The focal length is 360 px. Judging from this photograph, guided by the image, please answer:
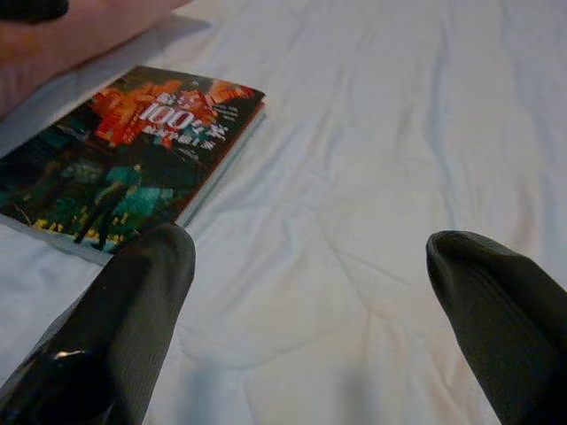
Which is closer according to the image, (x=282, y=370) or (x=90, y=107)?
(x=282, y=370)

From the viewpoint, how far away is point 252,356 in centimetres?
20.5

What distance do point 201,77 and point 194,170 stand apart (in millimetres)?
129

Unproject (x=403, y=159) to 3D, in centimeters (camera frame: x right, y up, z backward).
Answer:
(10.5, 4.4, -31.6)

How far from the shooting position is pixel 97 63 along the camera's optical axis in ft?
1.20

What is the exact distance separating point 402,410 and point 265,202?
157 mm

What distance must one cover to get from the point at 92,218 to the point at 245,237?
0.324 ft

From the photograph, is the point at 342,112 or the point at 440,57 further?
the point at 440,57

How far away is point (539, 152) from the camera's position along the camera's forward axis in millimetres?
341

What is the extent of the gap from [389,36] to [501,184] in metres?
0.28

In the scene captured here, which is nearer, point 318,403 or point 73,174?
point 318,403

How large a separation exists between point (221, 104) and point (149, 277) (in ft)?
0.90

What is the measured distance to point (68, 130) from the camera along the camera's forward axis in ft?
0.94

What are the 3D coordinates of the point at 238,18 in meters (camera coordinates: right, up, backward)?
(-0.058, 0.256, -0.481)

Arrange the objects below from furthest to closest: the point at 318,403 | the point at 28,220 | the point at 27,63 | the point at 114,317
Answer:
the point at 27,63 → the point at 28,220 → the point at 318,403 → the point at 114,317

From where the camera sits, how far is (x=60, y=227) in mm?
227

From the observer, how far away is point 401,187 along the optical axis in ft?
0.96

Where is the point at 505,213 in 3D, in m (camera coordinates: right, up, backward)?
(0.174, -0.003, -0.283)

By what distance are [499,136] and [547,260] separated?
146 millimetres

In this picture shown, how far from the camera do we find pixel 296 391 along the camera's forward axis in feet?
0.65

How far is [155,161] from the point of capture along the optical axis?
27.0 cm

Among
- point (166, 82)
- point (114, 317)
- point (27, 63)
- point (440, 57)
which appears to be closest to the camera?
point (114, 317)

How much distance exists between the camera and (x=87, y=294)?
0.217ft
